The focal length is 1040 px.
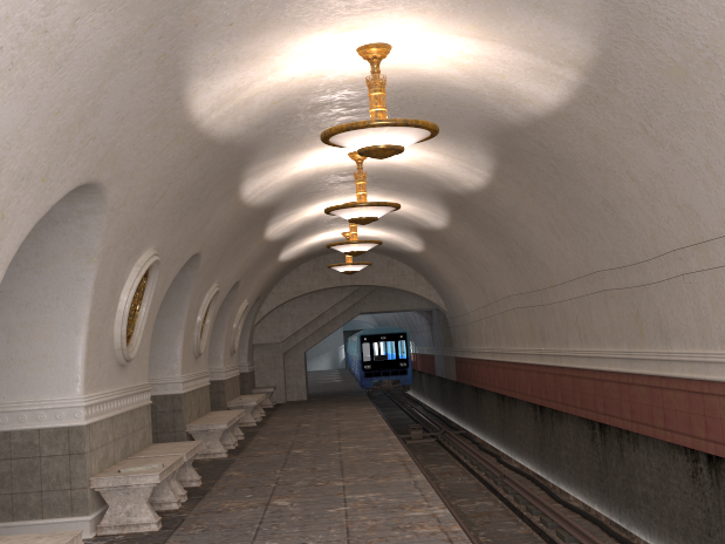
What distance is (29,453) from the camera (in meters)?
9.15

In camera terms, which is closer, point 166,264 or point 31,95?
point 31,95

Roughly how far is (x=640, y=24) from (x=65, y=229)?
4854 mm

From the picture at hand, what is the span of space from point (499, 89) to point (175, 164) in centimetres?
307

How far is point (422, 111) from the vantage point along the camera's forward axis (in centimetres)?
1119

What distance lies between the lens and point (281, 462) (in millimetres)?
14009

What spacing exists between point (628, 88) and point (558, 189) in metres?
3.72

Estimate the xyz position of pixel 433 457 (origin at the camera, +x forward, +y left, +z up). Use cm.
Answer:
(2327, -160, -416)

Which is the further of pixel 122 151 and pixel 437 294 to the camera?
pixel 437 294

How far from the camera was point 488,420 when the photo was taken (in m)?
23.8

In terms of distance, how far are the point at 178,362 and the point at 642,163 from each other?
329 inches

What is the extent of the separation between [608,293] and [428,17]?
5.29 metres

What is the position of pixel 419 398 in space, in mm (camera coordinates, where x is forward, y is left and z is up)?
(42685, -2364, -5173)

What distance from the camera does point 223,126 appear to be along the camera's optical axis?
31.6 ft

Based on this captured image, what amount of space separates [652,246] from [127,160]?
5.06 metres

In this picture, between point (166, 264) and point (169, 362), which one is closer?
point (166, 264)

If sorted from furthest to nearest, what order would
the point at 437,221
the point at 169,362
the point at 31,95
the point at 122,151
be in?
1. the point at 437,221
2. the point at 169,362
3. the point at 122,151
4. the point at 31,95

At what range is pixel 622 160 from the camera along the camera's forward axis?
933 centimetres

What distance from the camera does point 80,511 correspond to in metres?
9.12

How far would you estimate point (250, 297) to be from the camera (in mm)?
23514

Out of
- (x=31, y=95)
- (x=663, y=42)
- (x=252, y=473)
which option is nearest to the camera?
(x=31, y=95)

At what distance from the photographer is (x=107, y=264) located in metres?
9.32

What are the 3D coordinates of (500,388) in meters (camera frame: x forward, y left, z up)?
(21.18, -2.83, -2.38)
